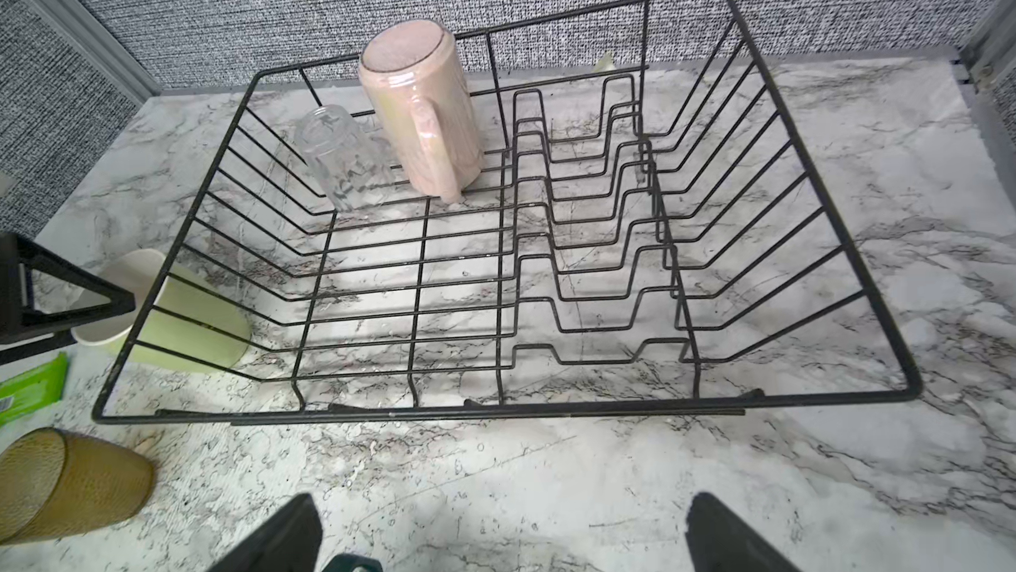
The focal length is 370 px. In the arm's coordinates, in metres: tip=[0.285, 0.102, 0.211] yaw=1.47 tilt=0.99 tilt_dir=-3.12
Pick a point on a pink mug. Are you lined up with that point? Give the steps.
Pink mug: at (413, 82)
Going straight down, the gripper lands at: (547, 525)
Gap right in the picture ≈ -0.075 m
Gap up in the picture ≈ 0.280 m
Picture right, in the arm's axes = (cos(yaw), sin(yaw)) = (cos(1.47), sin(1.47)) = (0.101, 0.995)
Picture up, in the arm's axes = (-sin(yaw), cos(yaw)) = (-0.995, 0.101)
Move = gap right * picture right + gap up * picture up = -0.075 * (0.101, 0.995) + 0.280 * (-0.995, 0.101) = (-0.286, -0.046) m
Goal = tip + move = (0.285, 0.102) + (-0.286, -0.046) = (-0.001, 0.056) m
Length of the move = sqrt((-0.286)^2 + (-0.046)^2) = 0.290 m
Lined up (within 0.02 m)? 0.290 >= 0.02, so no
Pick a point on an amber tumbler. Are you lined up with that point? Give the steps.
Amber tumbler: at (65, 483)
Going straight down, the gripper lands at: (547, 525)
Gap right in the picture ≈ -0.335 m
Gap up in the picture ≈ 0.025 m
Picture right, in the arm's axes = (cos(yaw), sin(yaw)) = (cos(1.47), sin(1.47)) = (0.101, 0.995)
Picture up, in the arm's axes = (-sin(yaw), cos(yaw)) = (-0.995, 0.101)
Move = gap right * picture right + gap up * picture up = -0.335 * (0.101, 0.995) + 0.025 * (-0.995, 0.101) = (-0.059, -0.331) m
Goal = tip + move = (0.285, 0.102) + (-0.059, -0.331) = (0.226, -0.229) m
Length of the move = sqrt((-0.059)^2 + (-0.331)^2) = 0.336 m
Lined up (within 0.02 m)? 0.336 >= 0.02, so no
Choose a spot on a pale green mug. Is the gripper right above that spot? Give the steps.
Pale green mug: at (132, 272)
Going straight down, the gripper lands at: (547, 525)
Gap right in the picture ≈ -0.339 m
Gap up in the picture ≈ 0.180 m
Picture right, in the arm's axes = (cos(yaw), sin(yaw)) = (cos(1.47), sin(1.47)) = (0.101, 0.995)
Picture up, in the arm's axes = (-sin(yaw), cos(yaw)) = (-0.995, 0.101)
Move = gap right * picture right + gap up * picture up = -0.339 * (0.101, 0.995) + 0.180 * (-0.995, 0.101) = (-0.213, -0.319) m
Goal = tip + move = (0.285, 0.102) + (-0.213, -0.319) = (0.072, -0.217) m
Length of the move = sqrt((-0.213)^2 + (-0.319)^2) = 0.384 m
Lined up (within 0.02 m)? 0.384 >= 0.02, so no
